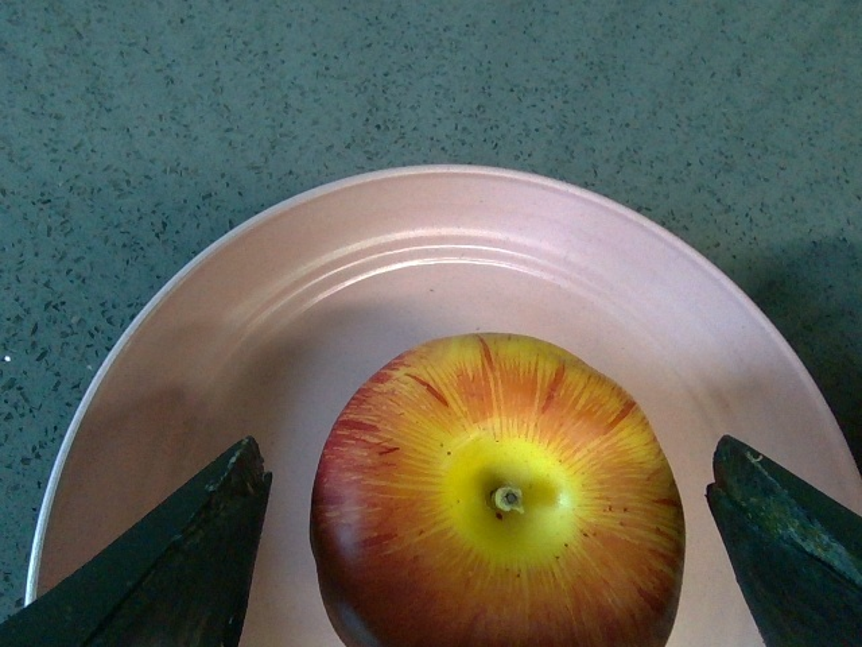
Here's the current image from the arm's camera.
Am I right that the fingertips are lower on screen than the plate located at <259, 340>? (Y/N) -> Y
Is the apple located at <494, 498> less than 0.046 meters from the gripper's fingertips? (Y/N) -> Y
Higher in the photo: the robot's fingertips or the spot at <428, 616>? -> the robot's fingertips
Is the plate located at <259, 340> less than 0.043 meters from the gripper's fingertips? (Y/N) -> N
